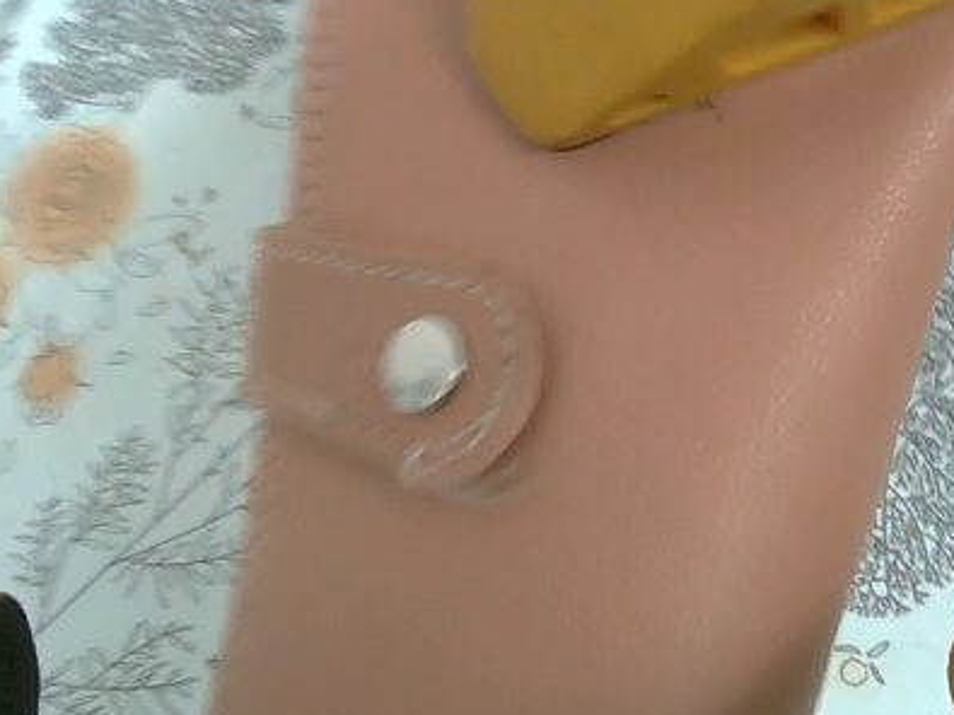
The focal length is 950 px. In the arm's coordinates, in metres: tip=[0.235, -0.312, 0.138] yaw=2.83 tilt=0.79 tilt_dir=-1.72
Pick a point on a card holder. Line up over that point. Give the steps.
Card holder: at (626, 431)
Going straight down, the gripper lands at: (490, 637)
Offset right in the image ≈ 0.015 m
Offset up in the image ≈ 0.019 m
Image right, in the arm's axes = (cos(yaw), sin(yaw)) = (cos(2.83), sin(2.83)) = (-0.952, 0.307)
Image up, in the arm's axes = (-sin(yaw), cos(yaw)) = (-0.307, -0.952)
Move = offset right · image right + offset up · image up = 0.015 · (-0.952, 0.307) + 0.019 · (-0.307, -0.952) = (-0.020, -0.013) m
New position = tip + move = (0.235, -0.312) + (-0.020, -0.013) = (0.215, -0.325) m
Length of the move = √((-0.020)² + (-0.013)²) = 0.024 m
Lined up already (within 0.02 m)? 0.024 ≥ 0.02, so no
